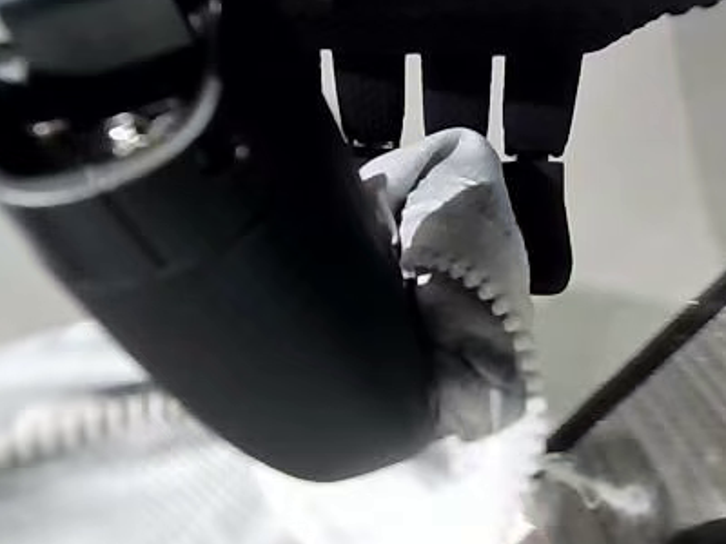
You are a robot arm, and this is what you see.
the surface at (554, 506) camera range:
763 millimetres.
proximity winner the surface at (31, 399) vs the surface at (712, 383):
The surface at (31, 399).
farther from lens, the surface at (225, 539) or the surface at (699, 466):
The surface at (699, 466).
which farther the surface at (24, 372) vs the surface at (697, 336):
The surface at (697, 336).
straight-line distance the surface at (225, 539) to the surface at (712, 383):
665 millimetres.
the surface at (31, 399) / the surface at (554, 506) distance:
785 millimetres.
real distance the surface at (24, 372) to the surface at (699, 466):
691 millimetres.
